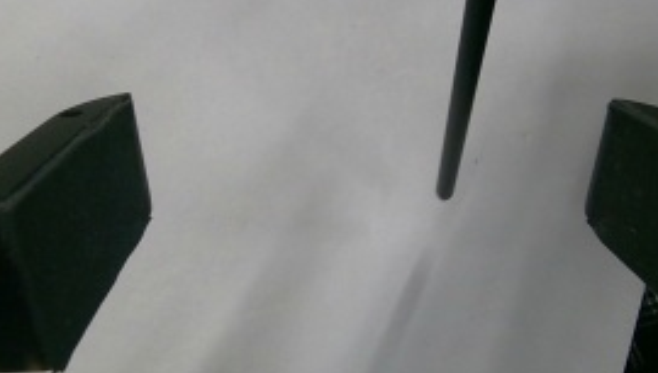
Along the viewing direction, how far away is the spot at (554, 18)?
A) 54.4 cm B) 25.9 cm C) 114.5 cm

B) 25.9 cm

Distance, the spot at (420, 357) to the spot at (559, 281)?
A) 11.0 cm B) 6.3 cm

B) 6.3 cm

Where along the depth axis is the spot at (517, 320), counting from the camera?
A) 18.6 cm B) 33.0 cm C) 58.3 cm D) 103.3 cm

A) 18.6 cm

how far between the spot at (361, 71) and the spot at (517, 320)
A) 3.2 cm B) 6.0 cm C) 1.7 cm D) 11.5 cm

D) 11.5 cm

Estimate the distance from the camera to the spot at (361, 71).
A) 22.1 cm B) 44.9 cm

A) 22.1 cm

